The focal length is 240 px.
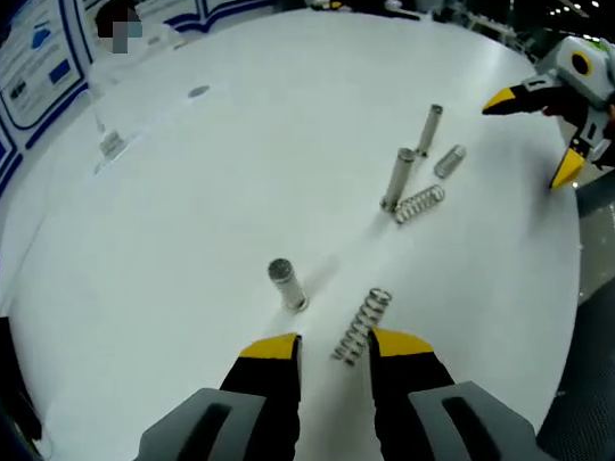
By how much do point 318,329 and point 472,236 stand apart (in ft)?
0.477

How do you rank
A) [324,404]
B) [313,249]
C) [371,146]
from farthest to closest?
1. [371,146]
2. [313,249]
3. [324,404]

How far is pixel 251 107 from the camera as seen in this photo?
283 mm

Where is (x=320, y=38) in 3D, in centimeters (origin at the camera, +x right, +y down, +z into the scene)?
(2.1, -48.0, 46.3)

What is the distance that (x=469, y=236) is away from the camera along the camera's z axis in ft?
0.555

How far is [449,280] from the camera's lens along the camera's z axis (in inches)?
6.01

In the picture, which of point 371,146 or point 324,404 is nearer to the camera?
point 324,404

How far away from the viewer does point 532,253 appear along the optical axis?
0.152m

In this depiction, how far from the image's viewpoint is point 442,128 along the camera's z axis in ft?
0.801

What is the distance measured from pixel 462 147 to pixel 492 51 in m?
0.932

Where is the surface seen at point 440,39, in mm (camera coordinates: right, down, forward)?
(435, -653, 533)

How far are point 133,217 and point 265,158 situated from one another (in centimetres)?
15.3

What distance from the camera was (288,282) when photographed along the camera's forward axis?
0.108 m

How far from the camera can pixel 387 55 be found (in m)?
0.385

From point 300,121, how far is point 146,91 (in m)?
0.433

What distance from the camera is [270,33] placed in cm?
53.0

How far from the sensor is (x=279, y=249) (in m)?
0.177

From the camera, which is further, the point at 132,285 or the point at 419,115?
the point at 419,115

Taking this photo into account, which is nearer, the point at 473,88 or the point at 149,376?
the point at 149,376

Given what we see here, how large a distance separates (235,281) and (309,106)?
0.226 m

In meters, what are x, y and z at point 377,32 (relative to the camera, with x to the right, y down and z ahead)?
(0.191, -0.583, 0.510)

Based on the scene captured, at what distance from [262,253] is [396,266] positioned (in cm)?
9.8

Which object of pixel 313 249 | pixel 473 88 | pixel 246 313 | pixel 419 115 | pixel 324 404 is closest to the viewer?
pixel 324 404
